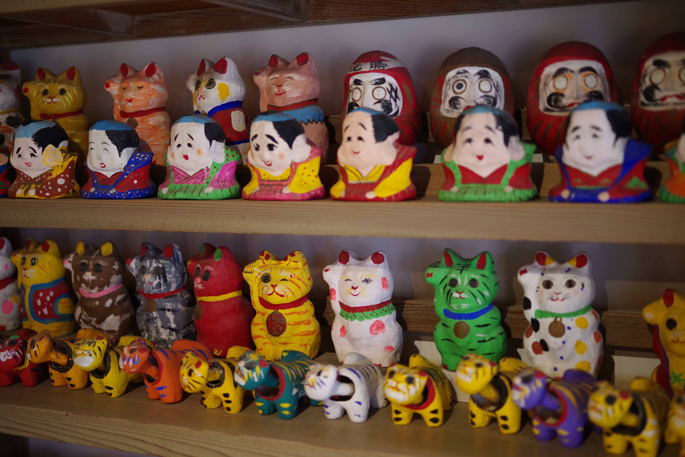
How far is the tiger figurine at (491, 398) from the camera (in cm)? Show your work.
Opposite edges: (503, 357), (503, 433)
Real size ≈ 7.2 cm
Apparent size = 433 − 357 = 76 px
Focal length ≈ 950 px
Distance = focal length × real size ÷ apparent size = 950 × 7.2 ÷ 76 = 90.0 cm
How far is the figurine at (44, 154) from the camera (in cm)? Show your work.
Opposite edges: (45, 120), (45, 198)
Real size ≈ 8.3 cm
Apparent size = 198 − 120 = 78 px
Distance = focal length × real size ÷ apparent size = 950 × 8.3 ÷ 78 = 101.1 cm
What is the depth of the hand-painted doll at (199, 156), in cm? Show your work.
Opposite edges: (199, 114), (199, 199)
Real size ≈ 9.6 cm
Apparent size = 199 − 114 = 85 px
Distance = focal length × real size ÷ apparent size = 950 × 9.6 ÷ 85 = 107.3 cm
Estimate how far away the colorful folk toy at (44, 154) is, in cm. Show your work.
Opposite edges: (44, 119), (44, 198)
Real size ≈ 8.3 cm
Apparent size = 198 − 119 = 79 px
Distance = focal length × real size ÷ apparent size = 950 × 8.3 ÷ 79 = 99.8 cm
